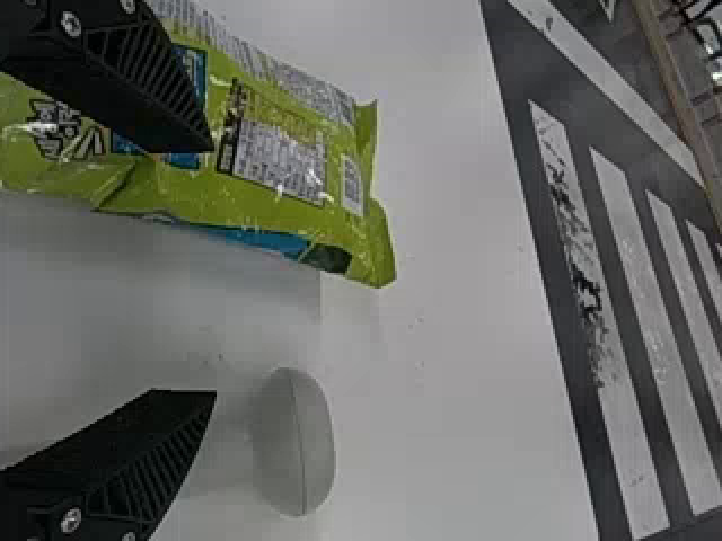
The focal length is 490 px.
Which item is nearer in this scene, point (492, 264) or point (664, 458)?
point (492, 264)

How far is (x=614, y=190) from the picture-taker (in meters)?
3.222

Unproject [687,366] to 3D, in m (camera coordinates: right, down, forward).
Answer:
(2.090, 0.615, 3.014)

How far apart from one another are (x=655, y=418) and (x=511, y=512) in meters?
2.551

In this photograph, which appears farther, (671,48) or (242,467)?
(671,48)

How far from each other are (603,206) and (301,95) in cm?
308.3

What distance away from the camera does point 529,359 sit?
0.477 metres

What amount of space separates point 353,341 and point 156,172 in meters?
0.168

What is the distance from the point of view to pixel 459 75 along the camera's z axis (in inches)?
23.14

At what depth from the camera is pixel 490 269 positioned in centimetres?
48.7

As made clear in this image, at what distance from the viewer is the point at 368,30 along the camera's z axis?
1.611 ft

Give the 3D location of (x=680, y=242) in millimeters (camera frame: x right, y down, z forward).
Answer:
(2659, -236, 3917)

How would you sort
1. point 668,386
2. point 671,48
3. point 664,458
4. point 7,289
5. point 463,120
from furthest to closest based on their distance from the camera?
point 671,48, point 668,386, point 664,458, point 463,120, point 7,289

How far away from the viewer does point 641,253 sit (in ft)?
10.397

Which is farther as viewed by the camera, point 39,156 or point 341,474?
point 341,474

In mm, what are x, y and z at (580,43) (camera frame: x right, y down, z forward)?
(1824, -1882, 3933)

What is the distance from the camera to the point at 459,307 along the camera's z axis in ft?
1.422

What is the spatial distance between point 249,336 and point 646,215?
3.917 metres

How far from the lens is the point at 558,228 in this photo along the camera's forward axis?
242.0 centimetres

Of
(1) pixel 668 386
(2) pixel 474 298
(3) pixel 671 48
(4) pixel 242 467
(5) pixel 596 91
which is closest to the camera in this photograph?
(4) pixel 242 467

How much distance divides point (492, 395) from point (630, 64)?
227.10 inches

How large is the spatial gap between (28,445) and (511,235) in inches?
18.15

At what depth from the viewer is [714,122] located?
5921 mm
